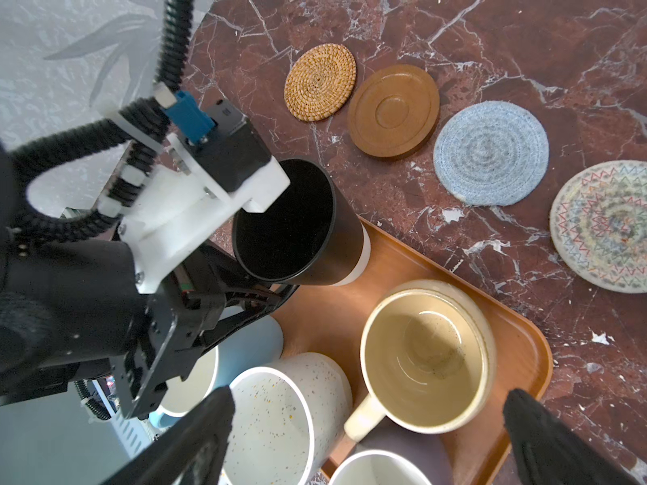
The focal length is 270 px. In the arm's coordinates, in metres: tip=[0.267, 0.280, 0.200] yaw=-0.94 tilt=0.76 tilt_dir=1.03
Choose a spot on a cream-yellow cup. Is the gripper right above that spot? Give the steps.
Cream-yellow cup: at (427, 339)
Going straight down, the gripper lands at: (427, 343)
Gap right in the picture ~ 0.000 m
Gap up in the picture ~ 0.004 m
Picture right, in the arm's axes = (cos(yaw), sin(yaw)) = (cos(-0.94), sin(-0.94)) = (0.590, -0.808)
Picture up, in the arm's axes = (-sin(yaw), cos(yaw)) = (0.808, 0.590)
Move = gap right * picture right + gap up * picture up = 0.000 * (0.590, -0.808) + 0.004 * (0.808, 0.590) = (0.003, 0.002) m
Goal = tip + move = (0.267, 0.280) + (0.003, 0.002) = (0.270, 0.282) m
Length of the move = sqrt(0.003**2 + 0.002**2) = 0.004 m
Lined up (within 0.02 m)? 0.004 < 0.02, so yes
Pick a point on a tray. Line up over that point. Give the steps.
Tray: at (322, 317)
Going straight down, the gripper lands at: (427, 343)
Gap right in the picture ~ -0.115 m
Gap up in the picture ~ 0.022 m
Picture right, in the arm's axes = (cos(yaw), sin(yaw)) = (cos(-0.94), sin(-0.94)) = (0.590, -0.808)
Picture up, in the arm's axes = (-sin(yaw), cos(yaw)) = (0.808, 0.590)
Move = gap right * picture right + gap up * picture up = -0.115 * (0.590, -0.808) + 0.022 * (0.808, 0.590) = (-0.050, 0.106) m
Goal = tip + move = (0.267, 0.280) + (-0.050, 0.106) = (0.217, 0.386) m
Length of the move = sqrt((-0.050)**2 + 0.106**2) = 0.117 m
Lined up already (within 0.02 m)? 0.117 >= 0.02, so no
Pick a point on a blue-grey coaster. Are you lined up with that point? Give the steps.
Blue-grey coaster: at (492, 148)
Going straight down, the gripper lands at: (427, 343)
Gap right in the picture ~ 0.074 m
Gap up in the picture ~ 0.178 m
Picture right, in the arm's axes = (cos(yaw), sin(yaw)) = (cos(-0.94), sin(-0.94)) = (0.590, -0.808)
Picture up, in the arm's axes = (-sin(yaw), cos(yaw)) = (0.808, 0.590)
Move = gap right * picture right + gap up * picture up = 0.074 * (0.590, -0.808) + 0.178 * (0.808, 0.590) = (0.187, 0.045) m
Goal = tip + move = (0.267, 0.280) + (0.187, 0.045) = (0.454, 0.325) m
Length of the move = sqrt(0.187**2 + 0.045**2) = 0.192 m
Lined up (within 0.02 m)? 0.192 >= 0.02, so no
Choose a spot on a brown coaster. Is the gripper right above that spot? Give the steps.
Brown coaster: at (394, 103)
Going straight down, the gripper lands at: (427, 343)
Gap right in the picture ~ -0.023 m
Gap up in the picture ~ 0.251 m
Picture right, in the arm's axes = (cos(yaw), sin(yaw)) = (cos(-0.94), sin(-0.94)) = (0.590, -0.808)
Picture up, in the arm's axes = (-sin(yaw), cos(yaw)) = (0.808, 0.590)
Move = gap right * picture right + gap up * picture up = -0.023 * (0.590, -0.808) + 0.251 * (0.808, 0.590) = (0.189, 0.167) m
Goal = tip + move = (0.267, 0.280) + (0.189, 0.167) = (0.456, 0.447) m
Length of the move = sqrt(0.189**2 + 0.167**2) = 0.252 m
Lined up (within 0.02 m)? 0.252 >= 0.02, so no
